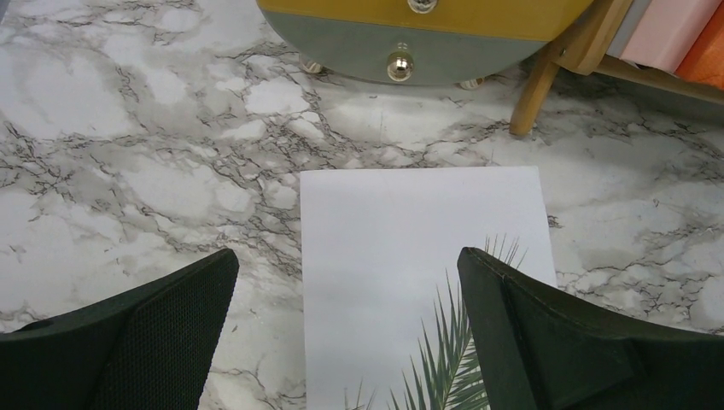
[request] Distance of pixel (385, 89) relative to pixel (534, 178)?
1. 0.17 meters
2. 0.08 meters
[reply] 1. 0.17 meters
[request] What's the depth of pixel (385, 89) in this frame?
1. 0.75 meters
2. 0.36 meters
[reply] 2. 0.36 meters
[request] Could you estimate how far pixel (388, 292) is from the camera?
1. 0.24 meters
2. 0.51 meters
[reply] 1. 0.24 meters
[request] How far is pixel (122, 261) from me, looking through this camera?
1. 0.45 meters
2. 0.67 meters
3. 0.31 meters
[reply] 3. 0.31 meters
[request] Compared with pixel (117, 179), is pixel (534, 178) closer to the camera?
1. Yes
2. No
[reply] 1. Yes
[request] Work out how far pixel (85, 100) is from the camera's viewpoint.
1. 0.65 meters
2. 0.17 meters
3. 0.33 meters
[reply] 3. 0.33 meters
